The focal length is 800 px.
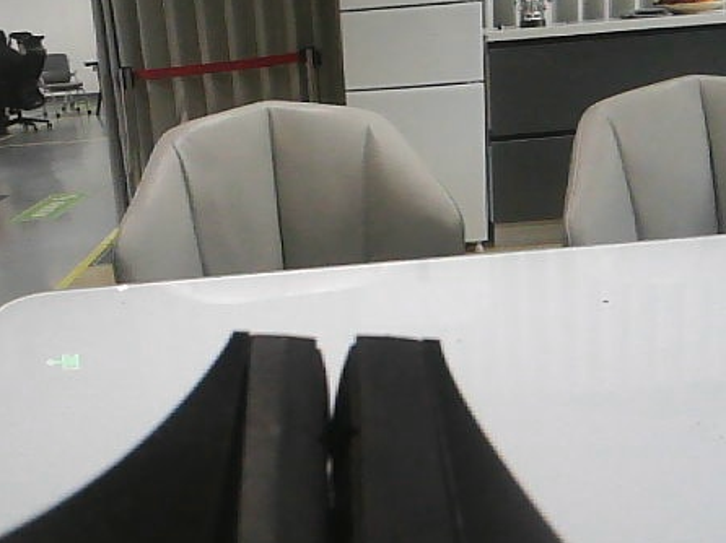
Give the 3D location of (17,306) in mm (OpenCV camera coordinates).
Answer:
(-378, 38, 869)

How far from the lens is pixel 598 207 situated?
1.07 meters

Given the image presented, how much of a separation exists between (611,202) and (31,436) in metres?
0.79

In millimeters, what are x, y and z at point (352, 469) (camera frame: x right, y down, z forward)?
(-1, 21, 86)

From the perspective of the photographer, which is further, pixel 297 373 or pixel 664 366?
pixel 664 366

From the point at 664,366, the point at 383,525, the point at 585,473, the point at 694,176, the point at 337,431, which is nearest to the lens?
the point at 383,525

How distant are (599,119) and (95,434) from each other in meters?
0.83

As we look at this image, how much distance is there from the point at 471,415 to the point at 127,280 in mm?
1026

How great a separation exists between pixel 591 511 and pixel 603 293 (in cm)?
36.5

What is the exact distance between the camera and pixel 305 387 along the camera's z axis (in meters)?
0.10

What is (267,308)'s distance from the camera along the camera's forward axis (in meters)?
0.82

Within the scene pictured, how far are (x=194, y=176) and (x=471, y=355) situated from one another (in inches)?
25.00

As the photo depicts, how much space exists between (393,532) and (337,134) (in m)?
1.16

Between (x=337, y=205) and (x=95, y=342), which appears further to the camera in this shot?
(x=337, y=205)

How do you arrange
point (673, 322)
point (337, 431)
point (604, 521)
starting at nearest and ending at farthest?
point (337, 431) < point (604, 521) < point (673, 322)

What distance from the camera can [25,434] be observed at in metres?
0.59

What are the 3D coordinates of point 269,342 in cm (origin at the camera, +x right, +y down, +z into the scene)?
(-1.3, 1.0, 11.1)

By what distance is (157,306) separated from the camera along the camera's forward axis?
843mm

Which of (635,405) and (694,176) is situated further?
(694,176)

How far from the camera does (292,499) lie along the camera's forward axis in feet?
0.27

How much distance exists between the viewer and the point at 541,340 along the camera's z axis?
69.5cm

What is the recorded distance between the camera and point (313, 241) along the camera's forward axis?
121.5 centimetres

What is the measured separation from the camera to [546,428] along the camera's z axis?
55.5 cm
